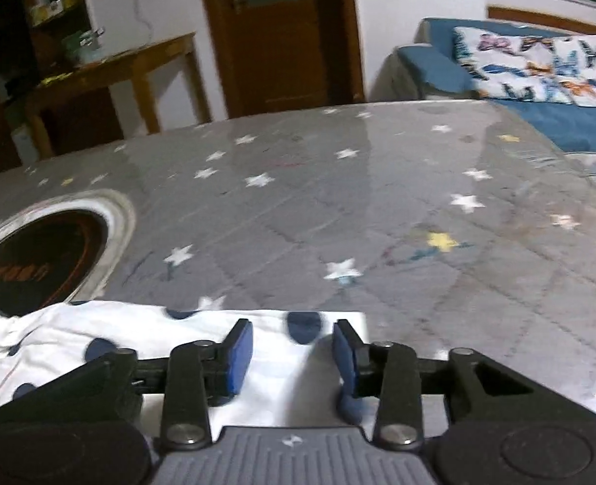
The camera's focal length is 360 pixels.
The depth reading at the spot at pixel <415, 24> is 173.7 cm.
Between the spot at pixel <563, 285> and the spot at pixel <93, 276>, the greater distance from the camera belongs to the spot at pixel <93, 276>.
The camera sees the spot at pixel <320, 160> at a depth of 37.7 cm.
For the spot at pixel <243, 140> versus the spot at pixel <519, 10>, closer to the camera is the spot at pixel <243, 140>.
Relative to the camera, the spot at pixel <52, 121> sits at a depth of 229.6 cm.
